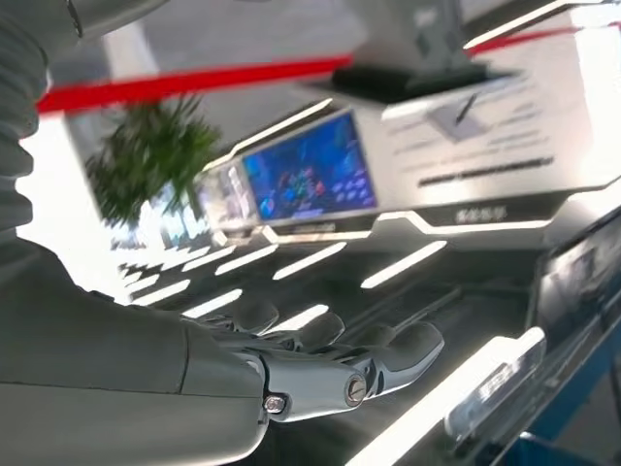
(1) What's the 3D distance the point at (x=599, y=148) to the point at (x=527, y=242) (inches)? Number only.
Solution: 53.2
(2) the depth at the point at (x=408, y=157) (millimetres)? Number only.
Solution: 6590
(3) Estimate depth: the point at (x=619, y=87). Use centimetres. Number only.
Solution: 460.5
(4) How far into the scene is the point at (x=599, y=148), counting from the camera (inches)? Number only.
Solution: 168.0
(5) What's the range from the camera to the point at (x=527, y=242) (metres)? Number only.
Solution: 5.146
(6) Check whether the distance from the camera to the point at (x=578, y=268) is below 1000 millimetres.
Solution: no
